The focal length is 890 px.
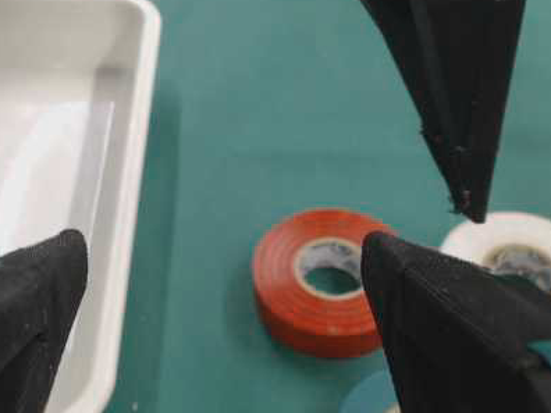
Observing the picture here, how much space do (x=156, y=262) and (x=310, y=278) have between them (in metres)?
0.076

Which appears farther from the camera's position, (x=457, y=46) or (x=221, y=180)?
(x=221, y=180)

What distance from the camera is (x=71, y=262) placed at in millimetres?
152

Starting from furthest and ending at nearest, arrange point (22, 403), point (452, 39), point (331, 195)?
point (331, 195)
point (452, 39)
point (22, 403)

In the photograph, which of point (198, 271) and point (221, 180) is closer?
point (198, 271)

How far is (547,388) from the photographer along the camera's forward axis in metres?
0.094

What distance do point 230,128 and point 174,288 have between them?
115 mm

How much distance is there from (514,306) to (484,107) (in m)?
0.145

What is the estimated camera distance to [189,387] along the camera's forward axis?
385 mm

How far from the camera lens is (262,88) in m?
0.523

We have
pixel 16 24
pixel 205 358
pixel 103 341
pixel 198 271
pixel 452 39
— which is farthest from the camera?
pixel 16 24

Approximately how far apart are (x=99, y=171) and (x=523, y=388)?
1.293 feet

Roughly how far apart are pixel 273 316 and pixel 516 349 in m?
0.292

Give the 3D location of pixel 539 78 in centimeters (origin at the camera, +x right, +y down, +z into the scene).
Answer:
(15.6, -7.6, 53.6)

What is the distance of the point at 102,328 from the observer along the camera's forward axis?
0.355 m

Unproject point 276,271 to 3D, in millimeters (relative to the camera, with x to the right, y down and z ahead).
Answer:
(0, 30, 405)

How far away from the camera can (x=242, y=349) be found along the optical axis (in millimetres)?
399

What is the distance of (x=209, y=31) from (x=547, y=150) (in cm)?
21.6

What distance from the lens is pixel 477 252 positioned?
16.41 inches

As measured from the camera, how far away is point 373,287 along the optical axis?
16.0 cm

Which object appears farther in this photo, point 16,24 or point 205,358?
point 16,24

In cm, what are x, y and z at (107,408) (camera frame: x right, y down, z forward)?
(-7.2, 8.7, 37.6)

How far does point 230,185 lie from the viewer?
468 millimetres
